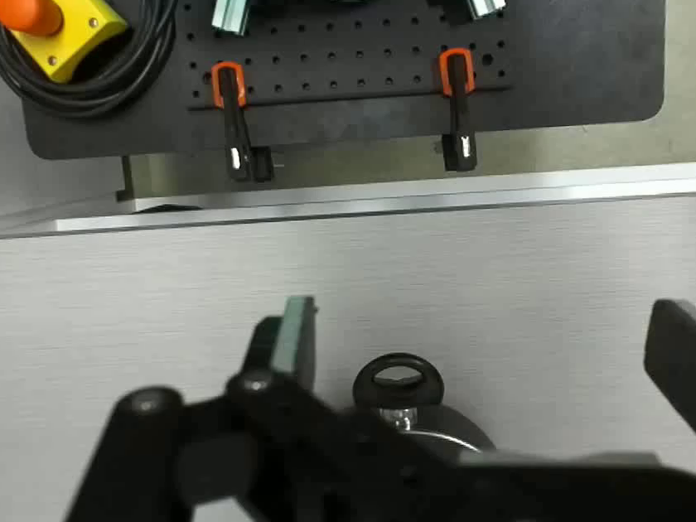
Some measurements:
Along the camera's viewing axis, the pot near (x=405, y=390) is 0.554 m out.
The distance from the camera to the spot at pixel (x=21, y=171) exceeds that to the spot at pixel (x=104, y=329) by 0.363 m.
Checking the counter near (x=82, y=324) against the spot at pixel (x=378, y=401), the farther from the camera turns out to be the counter near (x=82, y=324).
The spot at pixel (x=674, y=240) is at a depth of 0.624 m.
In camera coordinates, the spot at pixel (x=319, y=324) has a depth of 0.659 m.
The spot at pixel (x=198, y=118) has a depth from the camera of 0.639 m.
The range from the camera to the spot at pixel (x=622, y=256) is 0.630 m.
